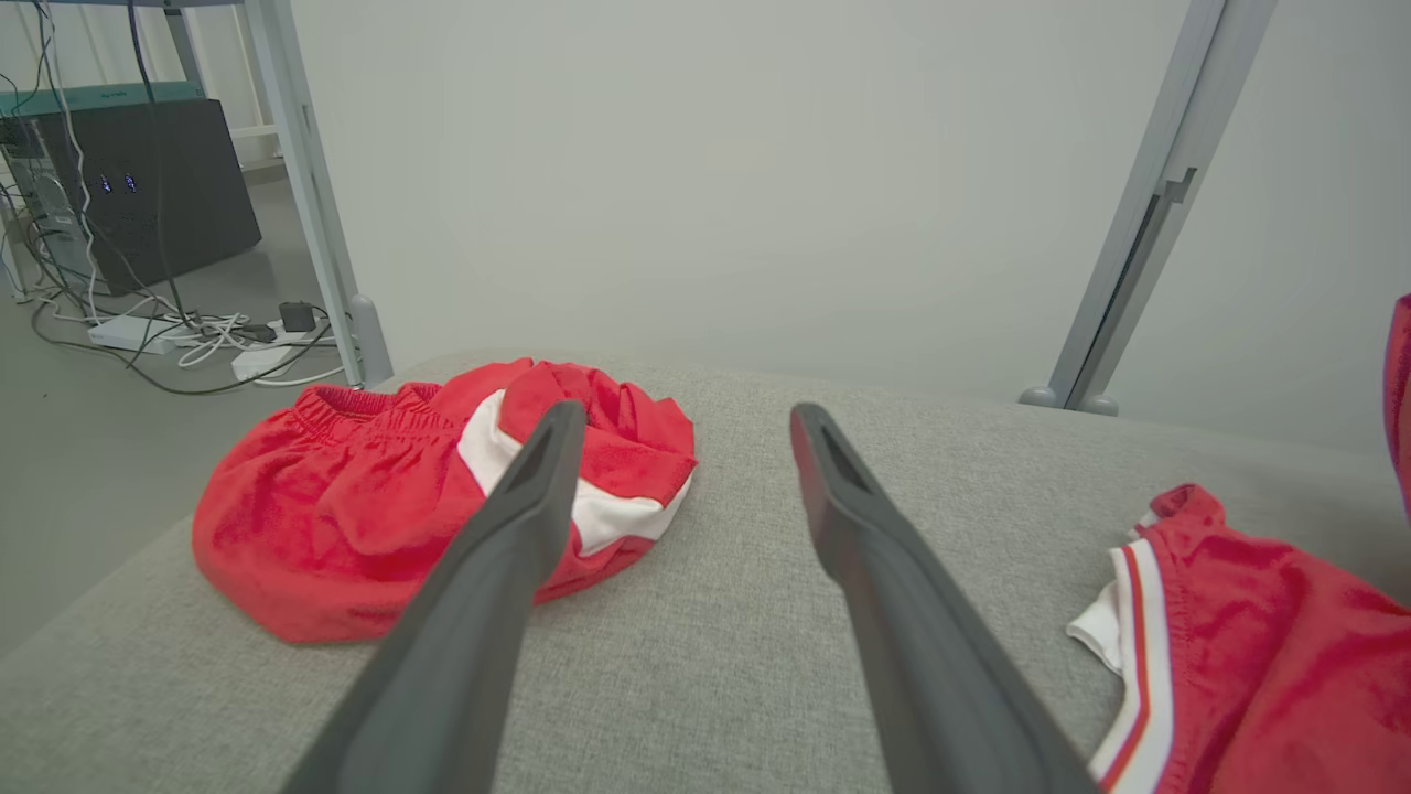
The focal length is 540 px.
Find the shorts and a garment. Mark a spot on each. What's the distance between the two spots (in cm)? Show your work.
Shorts: at (364, 518), depth ~ 21.7 cm
Garment: at (1268, 639), depth ~ 18.0 cm
Offset in the image plane ~ 34.0 cm
Depth offset = 21.7 - 18.0 = 3.7 cm
Distance = sqrt(offset in the image plane**2 + depth offset**2) = sqrt(34.0**2 + 3.7**2) = 34.2 cm
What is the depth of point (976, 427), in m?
0.35
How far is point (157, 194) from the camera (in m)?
1.35
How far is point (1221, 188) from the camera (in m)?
0.51
